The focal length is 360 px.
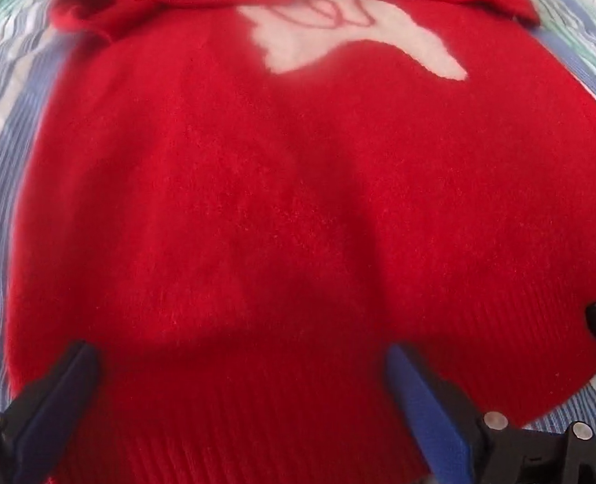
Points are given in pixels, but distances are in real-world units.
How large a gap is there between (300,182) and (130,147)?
68mm

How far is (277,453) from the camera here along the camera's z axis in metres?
0.080

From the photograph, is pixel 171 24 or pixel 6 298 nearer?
pixel 6 298

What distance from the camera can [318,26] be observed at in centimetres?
17.7

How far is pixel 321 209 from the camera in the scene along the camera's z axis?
4.52 inches

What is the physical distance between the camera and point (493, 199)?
122 mm

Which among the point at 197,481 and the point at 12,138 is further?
the point at 12,138

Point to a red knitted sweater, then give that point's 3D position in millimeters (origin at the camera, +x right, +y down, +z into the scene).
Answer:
(302, 209), at (1, -10, 114)

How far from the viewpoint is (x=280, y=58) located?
15.7 cm

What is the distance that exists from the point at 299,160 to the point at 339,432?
8.9 cm

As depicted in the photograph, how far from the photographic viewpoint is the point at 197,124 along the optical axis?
5.21 inches

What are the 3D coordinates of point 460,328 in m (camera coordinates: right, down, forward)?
(0.051, 0.026, 0.100)

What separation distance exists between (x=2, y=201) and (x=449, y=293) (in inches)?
7.02

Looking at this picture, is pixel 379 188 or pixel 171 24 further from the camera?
pixel 171 24

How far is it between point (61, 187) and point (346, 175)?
107 mm

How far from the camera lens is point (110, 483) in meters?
0.070

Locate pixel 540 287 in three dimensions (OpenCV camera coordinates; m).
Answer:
(0.090, 0.016, 0.109)

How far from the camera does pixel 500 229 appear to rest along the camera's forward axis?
0.117m
